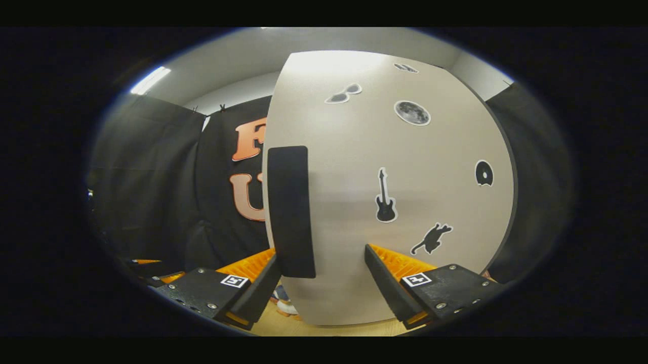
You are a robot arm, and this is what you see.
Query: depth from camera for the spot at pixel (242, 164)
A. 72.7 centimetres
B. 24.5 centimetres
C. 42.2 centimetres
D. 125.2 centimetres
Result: A. 72.7 centimetres
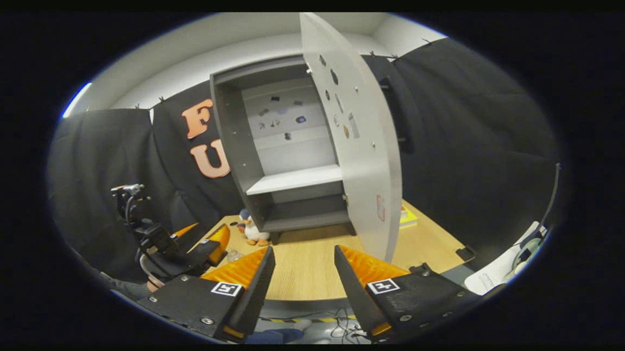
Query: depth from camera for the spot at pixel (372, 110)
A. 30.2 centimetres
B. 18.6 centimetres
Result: B. 18.6 centimetres
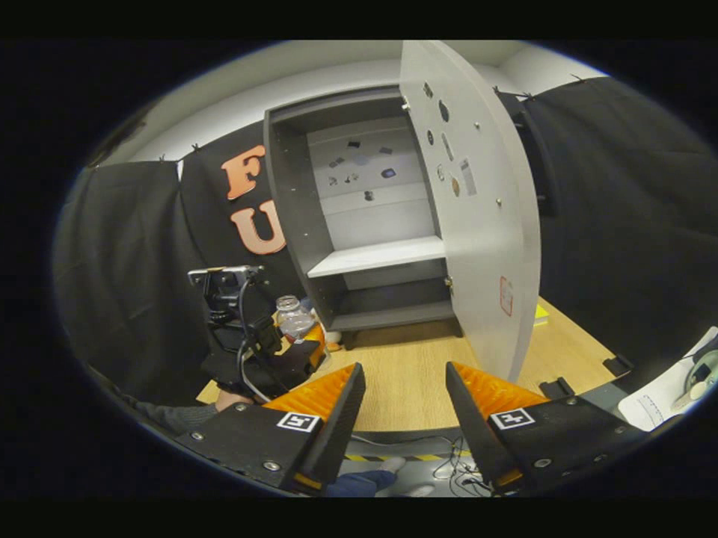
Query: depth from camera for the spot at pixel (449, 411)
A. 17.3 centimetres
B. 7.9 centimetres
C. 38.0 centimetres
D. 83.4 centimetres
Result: C. 38.0 centimetres
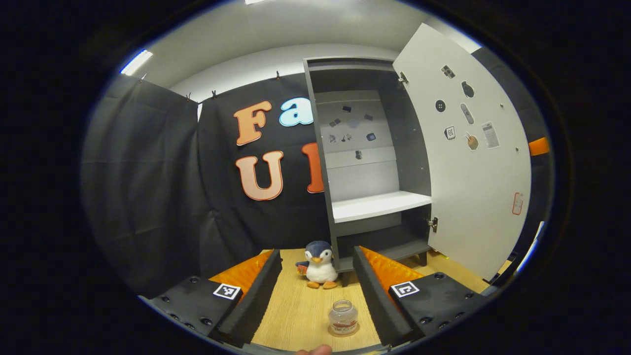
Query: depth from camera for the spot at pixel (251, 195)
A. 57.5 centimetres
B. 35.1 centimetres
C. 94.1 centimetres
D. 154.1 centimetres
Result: C. 94.1 centimetres
